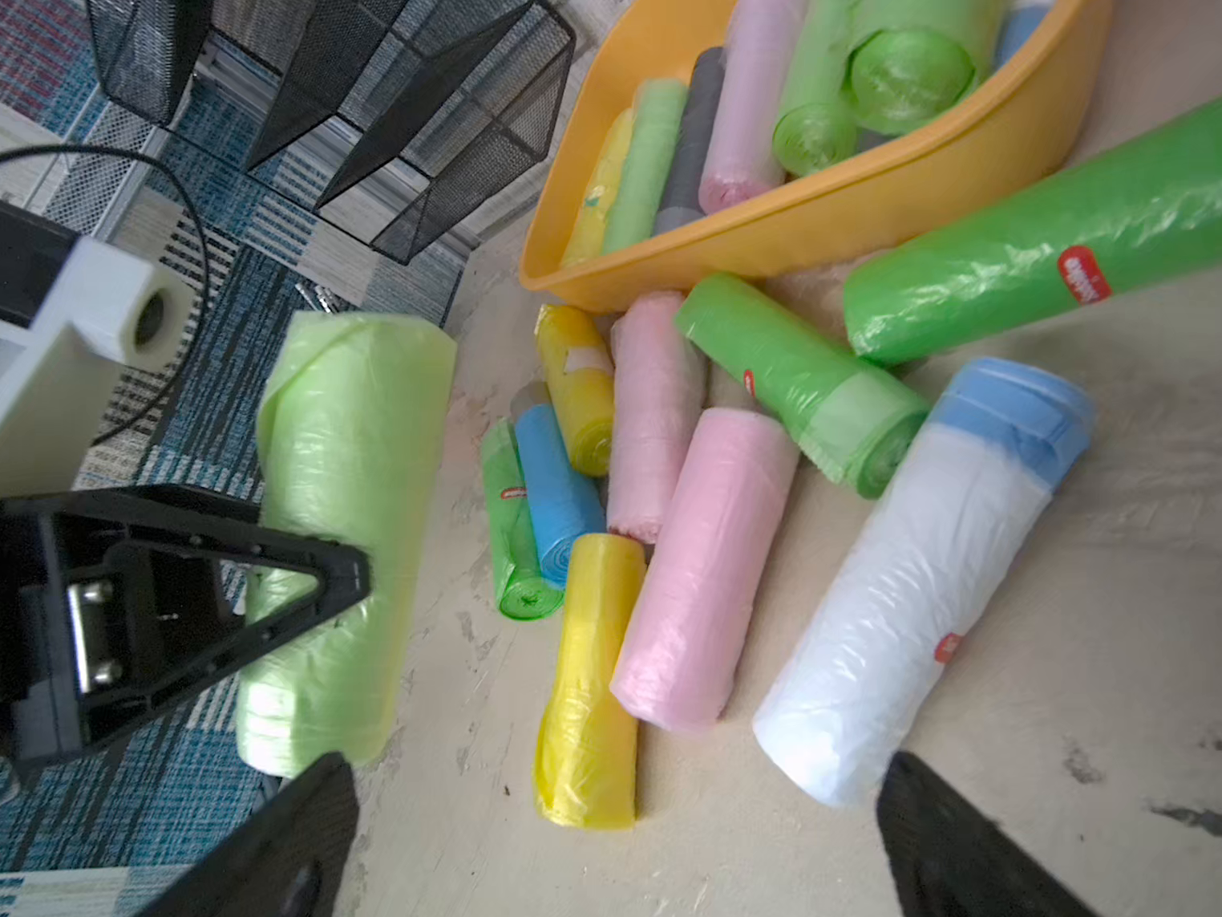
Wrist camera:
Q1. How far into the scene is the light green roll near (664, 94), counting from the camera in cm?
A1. around 38.7 centimeters

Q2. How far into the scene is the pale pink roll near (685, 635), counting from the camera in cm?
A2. around 23.3 centimeters

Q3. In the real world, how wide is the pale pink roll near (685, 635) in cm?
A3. around 4.9 centimeters

